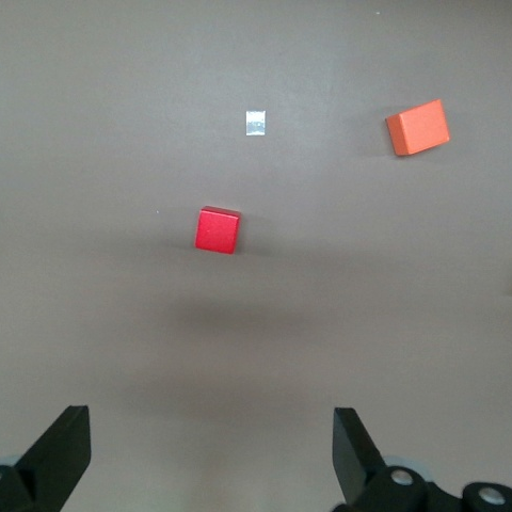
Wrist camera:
To keep the small matte deep red cube at (x=218, y=223) from colliding with the red block at (x=419, y=128), which sideways direction in the image should it not be moved, right or left?
Answer: right
Viewing this image upside down (turned, not mirrored), which side of the red block at (x=419, y=128) is the small matte deep red cube at (x=218, y=223) on, left or right?
Answer: right
